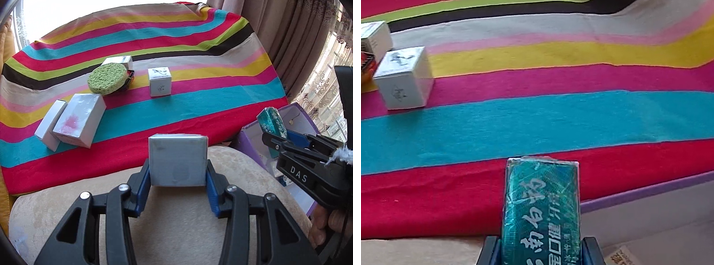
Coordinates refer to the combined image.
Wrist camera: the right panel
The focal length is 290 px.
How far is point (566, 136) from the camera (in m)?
0.225
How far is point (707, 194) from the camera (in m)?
0.229
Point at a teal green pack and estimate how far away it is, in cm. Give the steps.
Position in the image: (543, 244)
Edge pixels: (502, 244), (580, 245)
Apparent span = sqrt((580 - 502)**2 + (245 - 244)**2) = 78 px
True span ~ 2.9 cm
Distance = focal length * true span / apparent span = 290 * 2.9 / 78 = 10.8 cm
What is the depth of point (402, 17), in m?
0.355
